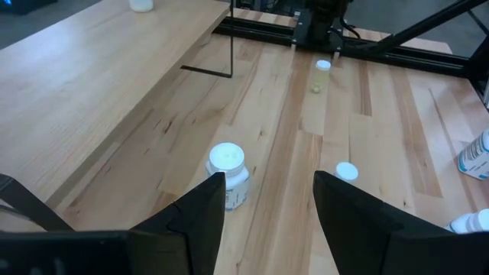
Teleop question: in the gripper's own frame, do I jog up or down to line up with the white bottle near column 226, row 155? down
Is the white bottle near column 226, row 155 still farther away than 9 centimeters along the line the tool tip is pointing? yes
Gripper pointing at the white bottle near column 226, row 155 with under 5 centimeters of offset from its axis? no
